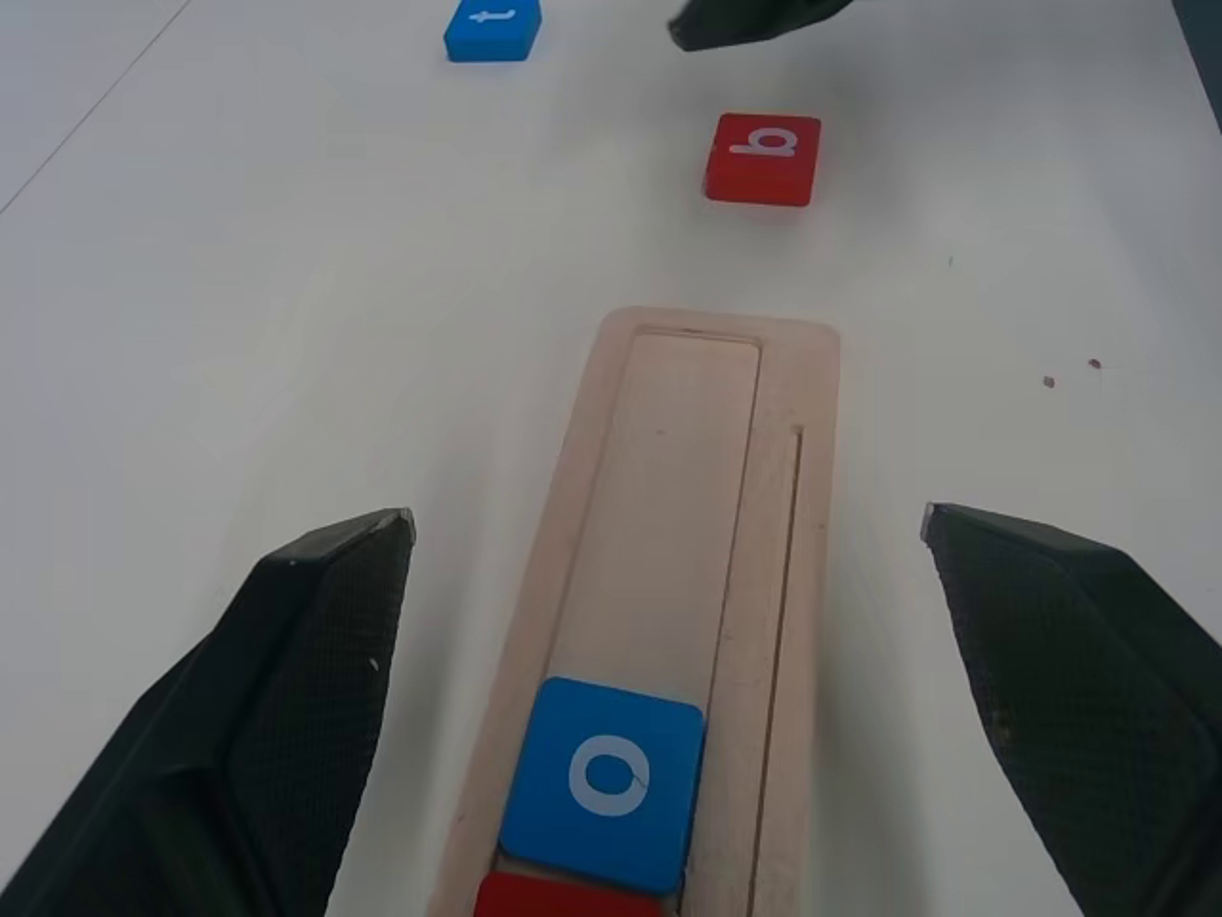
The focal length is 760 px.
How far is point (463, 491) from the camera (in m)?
0.175
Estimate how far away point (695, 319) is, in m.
0.181
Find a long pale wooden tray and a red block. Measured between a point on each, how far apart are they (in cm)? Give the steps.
Long pale wooden tray: pixel (673, 583), depth ≈ 13.8 cm
Red block: pixel (760, 161), depth ≈ 21.7 cm
Difference in the image plane ≈ 11.3 cm
Depth difference = 21.7 − 13.8 = 7.9 cm
Straight-line distance = √(difference in the image plane² + depth difference²) = √(11.3² + 7.9²) = 13.8 cm
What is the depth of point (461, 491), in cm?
17.5
